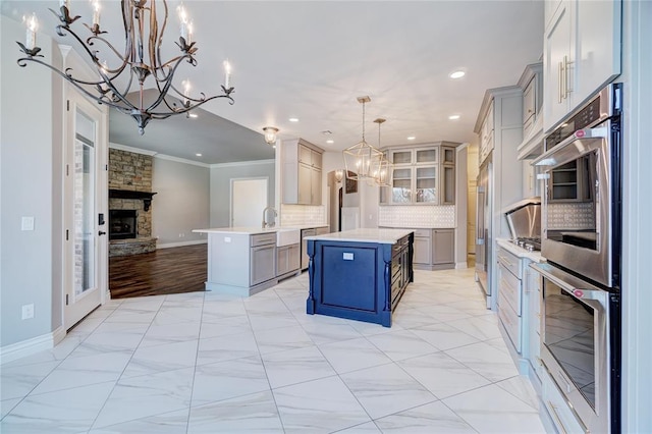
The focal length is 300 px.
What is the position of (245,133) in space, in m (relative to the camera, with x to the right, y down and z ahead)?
(-1.79, -1.84, 6.63)

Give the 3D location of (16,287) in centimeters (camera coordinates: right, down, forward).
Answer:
(-240, 55, 233)

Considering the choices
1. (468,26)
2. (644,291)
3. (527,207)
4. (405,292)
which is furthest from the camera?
(405,292)

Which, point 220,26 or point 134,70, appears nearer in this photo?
point 134,70

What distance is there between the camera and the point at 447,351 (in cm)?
248

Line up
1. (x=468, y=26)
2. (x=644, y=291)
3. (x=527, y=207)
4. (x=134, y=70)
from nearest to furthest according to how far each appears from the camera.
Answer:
1. (x=644, y=291)
2. (x=134, y=70)
3. (x=468, y=26)
4. (x=527, y=207)

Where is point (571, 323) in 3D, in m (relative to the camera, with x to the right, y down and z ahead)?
(1.07, 0.47, 1.31)

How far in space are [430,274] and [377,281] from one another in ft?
9.72

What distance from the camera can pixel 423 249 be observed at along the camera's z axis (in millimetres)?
6102

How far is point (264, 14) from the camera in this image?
2221mm

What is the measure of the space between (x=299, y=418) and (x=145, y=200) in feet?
28.4

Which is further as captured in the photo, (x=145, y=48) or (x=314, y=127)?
(x=314, y=127)

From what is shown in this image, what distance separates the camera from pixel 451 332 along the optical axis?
2.90 metres

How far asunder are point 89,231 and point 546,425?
4.31 m

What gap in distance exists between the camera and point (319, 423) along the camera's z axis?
63.6 inches

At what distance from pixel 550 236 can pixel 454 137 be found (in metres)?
4.54

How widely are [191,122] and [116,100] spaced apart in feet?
11.9

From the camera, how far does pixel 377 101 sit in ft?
12.5

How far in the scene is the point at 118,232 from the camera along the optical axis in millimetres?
8094

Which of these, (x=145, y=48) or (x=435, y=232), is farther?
(x=435, y=232)

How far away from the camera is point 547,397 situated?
151 cm

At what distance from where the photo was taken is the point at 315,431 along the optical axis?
1.56 m

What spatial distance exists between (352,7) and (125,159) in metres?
8.19
